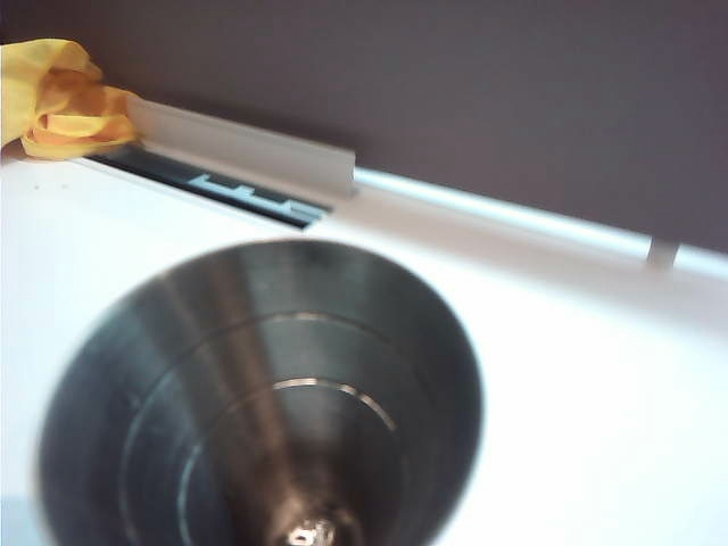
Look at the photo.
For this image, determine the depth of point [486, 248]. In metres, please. 0.504
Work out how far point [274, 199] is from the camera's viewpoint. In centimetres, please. 57.9
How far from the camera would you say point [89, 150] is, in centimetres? 66.1
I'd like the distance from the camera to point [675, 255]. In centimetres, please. 48.3
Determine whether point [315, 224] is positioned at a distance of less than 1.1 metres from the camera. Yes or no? yes
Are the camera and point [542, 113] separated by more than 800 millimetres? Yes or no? no
